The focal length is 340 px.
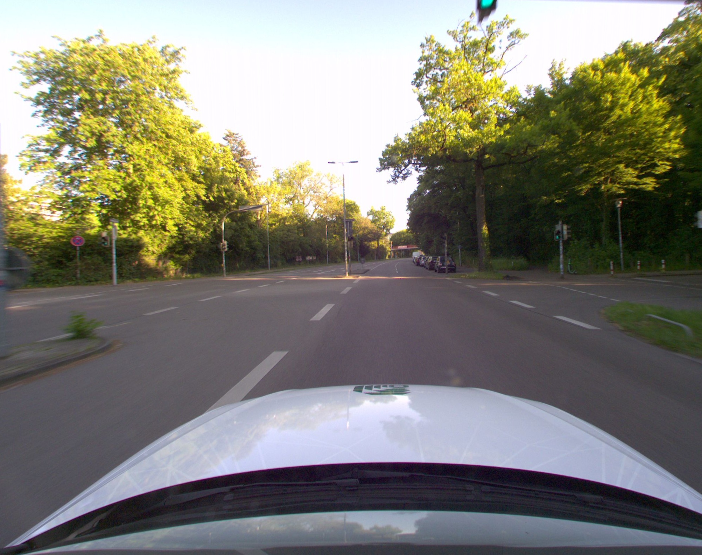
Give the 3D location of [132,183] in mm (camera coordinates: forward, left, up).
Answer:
(22376, 13749, 5963)

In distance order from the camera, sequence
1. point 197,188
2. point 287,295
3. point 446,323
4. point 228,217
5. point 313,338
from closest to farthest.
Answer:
point 313,338, point 446,323, point 287,295, point 197,188, point 228,217

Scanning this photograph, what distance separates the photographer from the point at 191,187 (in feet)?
92.3

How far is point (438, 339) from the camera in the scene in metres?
6.27

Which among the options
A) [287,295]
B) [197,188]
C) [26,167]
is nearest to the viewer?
[287,295]

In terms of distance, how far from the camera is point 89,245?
2348 cm

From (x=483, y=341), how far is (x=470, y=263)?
3224cm

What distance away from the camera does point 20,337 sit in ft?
25.5

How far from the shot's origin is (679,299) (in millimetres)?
9840

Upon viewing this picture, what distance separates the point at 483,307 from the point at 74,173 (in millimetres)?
26545

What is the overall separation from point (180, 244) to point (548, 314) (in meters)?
27.6

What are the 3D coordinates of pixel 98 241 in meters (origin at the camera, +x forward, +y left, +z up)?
(22.32, 15.56, 2.26)

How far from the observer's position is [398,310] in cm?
969

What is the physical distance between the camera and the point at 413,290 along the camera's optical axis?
578 inches

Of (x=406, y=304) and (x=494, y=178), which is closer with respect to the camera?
(x=406, y=304)

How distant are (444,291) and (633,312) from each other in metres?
7.13

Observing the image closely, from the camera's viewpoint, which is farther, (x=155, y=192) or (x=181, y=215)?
(x=181, y=215)

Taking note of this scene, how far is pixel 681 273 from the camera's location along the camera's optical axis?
1720 centimetres

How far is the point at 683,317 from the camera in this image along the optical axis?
6414 millimetres

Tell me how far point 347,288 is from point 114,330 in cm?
1007

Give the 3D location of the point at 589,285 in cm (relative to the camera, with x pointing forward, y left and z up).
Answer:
(1428, -1058, -35)

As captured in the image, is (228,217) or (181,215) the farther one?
(228,217)

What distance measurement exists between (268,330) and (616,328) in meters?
7.30
